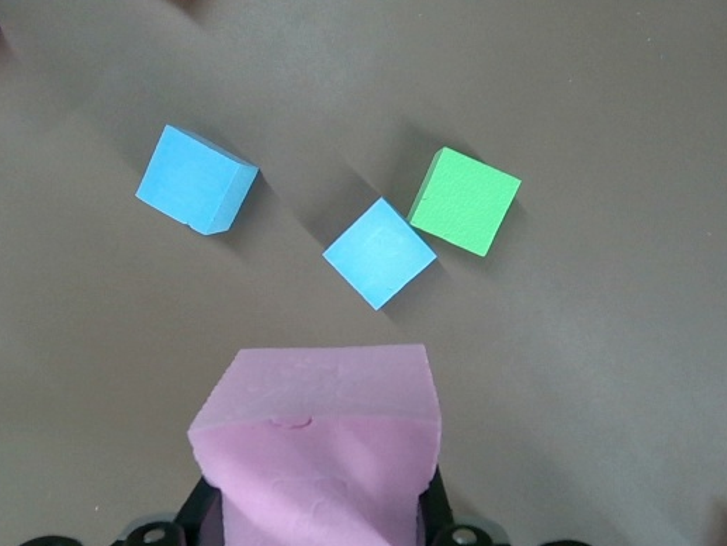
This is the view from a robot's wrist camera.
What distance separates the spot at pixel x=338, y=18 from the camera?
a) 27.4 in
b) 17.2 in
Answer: b)
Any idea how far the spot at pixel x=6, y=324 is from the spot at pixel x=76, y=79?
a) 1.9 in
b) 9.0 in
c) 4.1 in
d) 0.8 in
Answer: b)
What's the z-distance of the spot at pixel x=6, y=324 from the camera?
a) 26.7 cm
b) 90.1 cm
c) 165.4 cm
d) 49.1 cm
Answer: d)
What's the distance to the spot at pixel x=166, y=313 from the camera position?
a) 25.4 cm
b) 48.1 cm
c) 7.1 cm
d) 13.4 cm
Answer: b)
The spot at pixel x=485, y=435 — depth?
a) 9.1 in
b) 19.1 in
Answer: b)
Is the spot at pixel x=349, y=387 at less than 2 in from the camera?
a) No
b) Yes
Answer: a)
